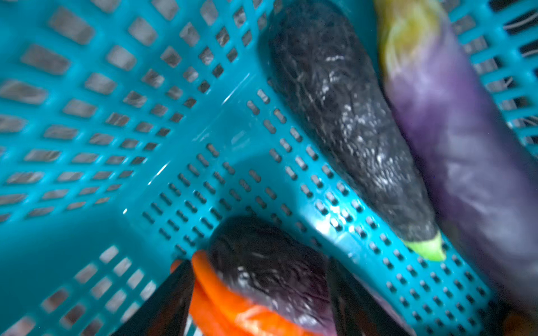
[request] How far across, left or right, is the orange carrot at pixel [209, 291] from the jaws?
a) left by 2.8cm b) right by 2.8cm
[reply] a
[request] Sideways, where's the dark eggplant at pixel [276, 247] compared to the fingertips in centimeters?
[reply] right by 1.0cm
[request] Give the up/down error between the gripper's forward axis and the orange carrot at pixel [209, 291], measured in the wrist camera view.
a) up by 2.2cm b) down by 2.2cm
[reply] b
